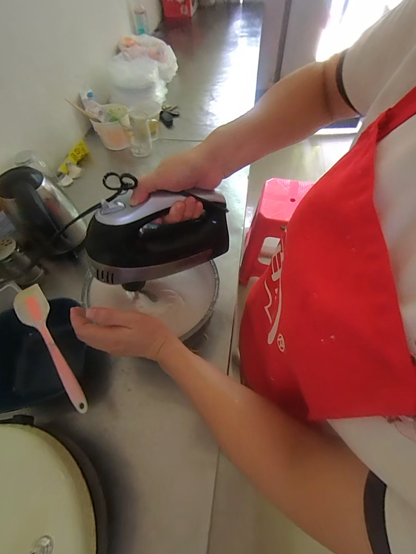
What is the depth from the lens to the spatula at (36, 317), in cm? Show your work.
Edge pixels: (21, 290), (87, 410)
True size parallel to the image plane ≈ 24.0 cm
Apparent size = √((87 - 21)² + (410 - 290)²) = 137 px
Focal length ≈ 250 px
Distance from the camera = focal length · true size / apparent size = 250 · 24.0 / 137 = 43.8 cm
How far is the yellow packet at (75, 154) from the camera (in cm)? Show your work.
Edge pixels: (86, 144), (60, 173)
True size parallel to the image plane ≈ 12.2 cm
Apparent size = √((86 - 60)² + (173 - 144)²) = 39 px
Distance from the camera = focal length · true size / apparent size = 250 · 12.2 / 39 = 78.2 cm
